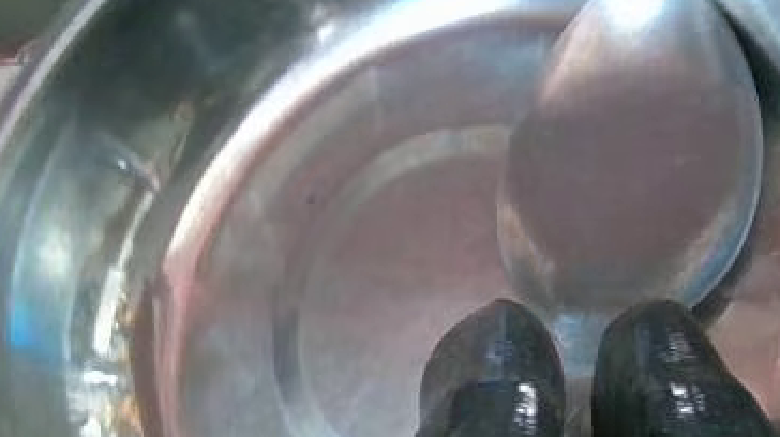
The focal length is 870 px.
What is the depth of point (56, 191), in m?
0.15
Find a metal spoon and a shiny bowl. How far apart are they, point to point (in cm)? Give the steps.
Metal spoon: at (631, 187), depth: about 13.0 cm
Shiny bowl: at (221, 225), depth: about 16.5 cm
Offset in the image plane: about 7.2 cm
Depth offset = 16.5 - 13.0 = 3.5 cm
Total distance = sqrt(offset in the image plane^2 + depth offset^2) = sqrt(7.2^2 + 3.5^2) = 8.0 cm
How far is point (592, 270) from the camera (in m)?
0.13
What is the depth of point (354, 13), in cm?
16.2
